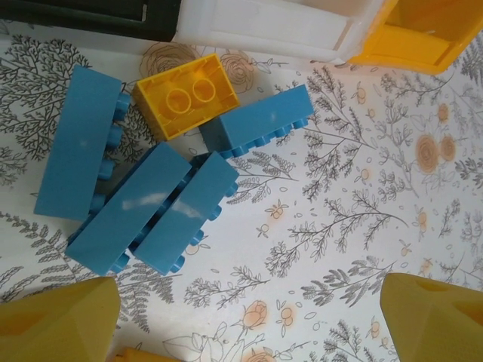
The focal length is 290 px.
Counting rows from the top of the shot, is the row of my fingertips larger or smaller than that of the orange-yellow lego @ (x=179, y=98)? Larger
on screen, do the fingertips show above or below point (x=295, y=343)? Above
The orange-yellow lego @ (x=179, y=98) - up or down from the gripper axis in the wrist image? Up
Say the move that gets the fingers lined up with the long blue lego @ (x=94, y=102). 65 millimeters left / 48 millimeters up
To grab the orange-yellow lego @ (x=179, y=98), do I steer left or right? Left
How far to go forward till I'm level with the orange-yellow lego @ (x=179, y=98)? About 88 millimeters
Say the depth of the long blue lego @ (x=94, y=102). About 124 millimeters
